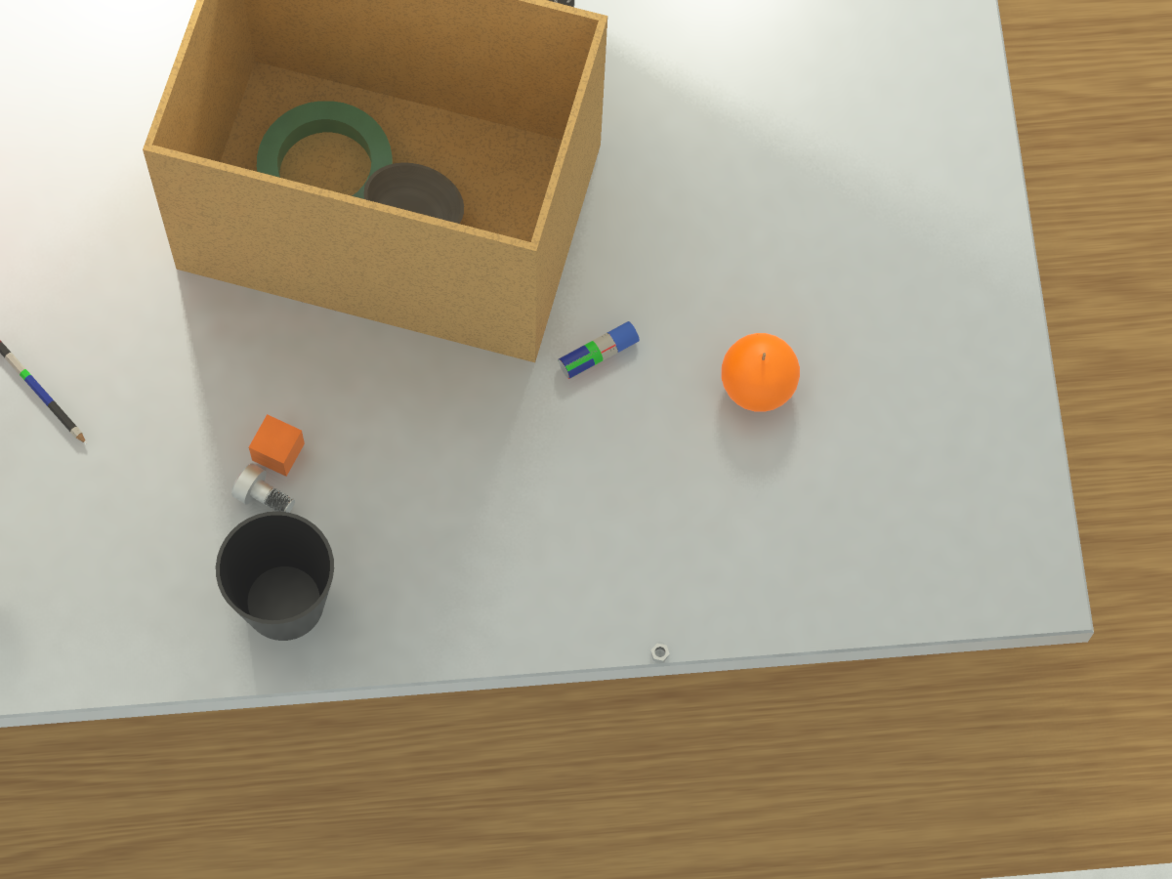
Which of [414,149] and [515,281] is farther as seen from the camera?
[414,149]

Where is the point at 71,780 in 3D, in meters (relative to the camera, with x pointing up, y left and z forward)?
(-0.332, 0.501, 2.823)

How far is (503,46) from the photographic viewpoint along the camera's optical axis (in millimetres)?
2252

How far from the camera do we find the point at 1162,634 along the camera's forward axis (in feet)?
9.502

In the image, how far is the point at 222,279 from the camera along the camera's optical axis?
2.328 m

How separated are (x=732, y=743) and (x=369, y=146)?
80.2cm

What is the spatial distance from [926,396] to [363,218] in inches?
19.12

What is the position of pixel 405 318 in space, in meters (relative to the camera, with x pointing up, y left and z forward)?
(0.096, 0.143, 2.299)

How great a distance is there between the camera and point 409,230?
2133 millimetres

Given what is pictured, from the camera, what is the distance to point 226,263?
2.292 meters

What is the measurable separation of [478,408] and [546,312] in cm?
9.4

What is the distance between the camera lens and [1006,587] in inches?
88.78

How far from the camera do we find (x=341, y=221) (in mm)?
2151

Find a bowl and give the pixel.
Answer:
(415,190)

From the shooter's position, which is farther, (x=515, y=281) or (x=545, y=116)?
(x=545, y=116)

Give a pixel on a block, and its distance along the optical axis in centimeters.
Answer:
(276,444), 225.1 centimeters

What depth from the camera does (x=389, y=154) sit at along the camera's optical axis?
92.22 inches

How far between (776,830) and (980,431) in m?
0.661
